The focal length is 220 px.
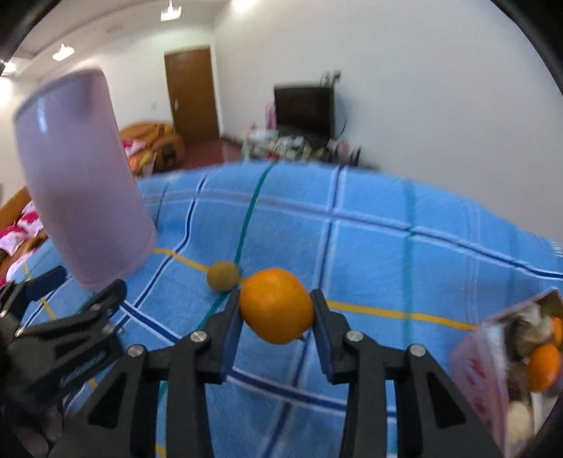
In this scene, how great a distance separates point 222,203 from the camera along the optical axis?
0.219 m

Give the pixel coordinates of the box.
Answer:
(507, 369)

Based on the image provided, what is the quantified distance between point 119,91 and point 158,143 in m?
1.657

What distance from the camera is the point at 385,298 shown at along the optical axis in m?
0.151

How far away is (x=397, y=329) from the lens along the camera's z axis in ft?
0.433

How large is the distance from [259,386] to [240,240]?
12.8 cm

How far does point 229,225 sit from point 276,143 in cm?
172.7

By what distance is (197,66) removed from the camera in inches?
113.73

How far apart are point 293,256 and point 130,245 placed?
0.570 feet

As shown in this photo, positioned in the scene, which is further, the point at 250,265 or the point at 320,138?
the point at 320,138

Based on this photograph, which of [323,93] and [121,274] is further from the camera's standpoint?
[323,93]

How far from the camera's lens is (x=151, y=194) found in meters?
0.287

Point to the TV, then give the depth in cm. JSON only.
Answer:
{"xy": [304, 105], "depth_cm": 148.8}

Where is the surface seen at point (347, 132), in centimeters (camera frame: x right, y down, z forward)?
(54.5, -81.3, 141.0)

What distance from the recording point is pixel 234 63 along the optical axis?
243.2 centimetres

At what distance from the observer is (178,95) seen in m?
3.079

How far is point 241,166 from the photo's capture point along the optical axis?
0.238 metres

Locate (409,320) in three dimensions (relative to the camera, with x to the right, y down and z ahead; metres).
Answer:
(0.104, 0.060, 0.134)

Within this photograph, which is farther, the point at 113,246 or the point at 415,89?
the point at 415,89
